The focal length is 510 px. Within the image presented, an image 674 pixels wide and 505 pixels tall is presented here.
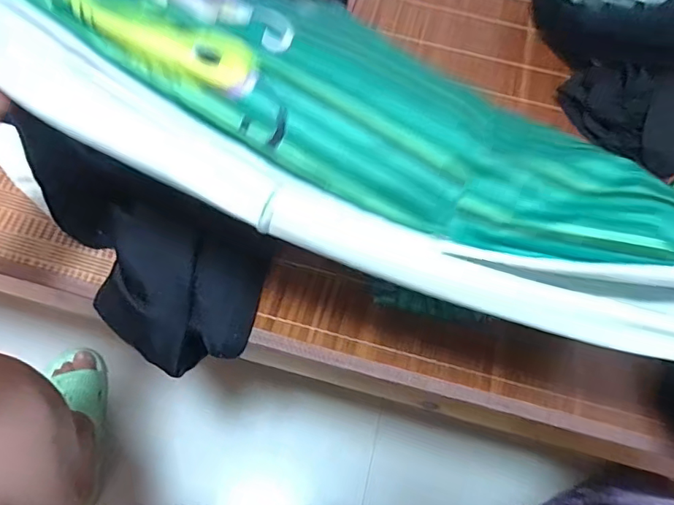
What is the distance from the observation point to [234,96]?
0.298 m

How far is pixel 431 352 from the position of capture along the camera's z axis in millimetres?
469

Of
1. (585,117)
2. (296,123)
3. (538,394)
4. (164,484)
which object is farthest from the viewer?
(164,484)

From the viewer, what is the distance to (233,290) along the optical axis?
0.471 metres

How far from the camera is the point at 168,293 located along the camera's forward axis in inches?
18.19

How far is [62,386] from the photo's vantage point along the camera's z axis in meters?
0.774

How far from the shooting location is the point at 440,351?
1.542ft

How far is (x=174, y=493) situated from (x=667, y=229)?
786 mm

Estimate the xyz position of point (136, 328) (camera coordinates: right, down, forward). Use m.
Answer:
(-0.179, 0.068, 0.457)

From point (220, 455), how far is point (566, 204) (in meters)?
0.705

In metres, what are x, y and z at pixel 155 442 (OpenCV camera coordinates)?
(-0.290, 0.305, 0.821)

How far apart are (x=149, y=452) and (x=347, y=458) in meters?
0.316

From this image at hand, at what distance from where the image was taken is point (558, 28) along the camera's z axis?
27.30 inches

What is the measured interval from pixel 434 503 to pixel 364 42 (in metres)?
0.688

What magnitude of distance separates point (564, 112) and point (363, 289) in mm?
373

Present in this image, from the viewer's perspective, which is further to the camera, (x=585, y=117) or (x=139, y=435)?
(x=139, y=435)

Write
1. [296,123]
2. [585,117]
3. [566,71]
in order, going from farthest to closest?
1. [566,71]
2. [585,117]
3. [296,123]

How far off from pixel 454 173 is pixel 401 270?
69 mm

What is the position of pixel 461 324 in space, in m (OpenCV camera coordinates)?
(0.117, 0.067, 0.476)

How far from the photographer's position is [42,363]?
832 mm

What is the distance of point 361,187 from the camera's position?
0.315m

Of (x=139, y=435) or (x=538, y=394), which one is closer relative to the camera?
(x=538, y=394)
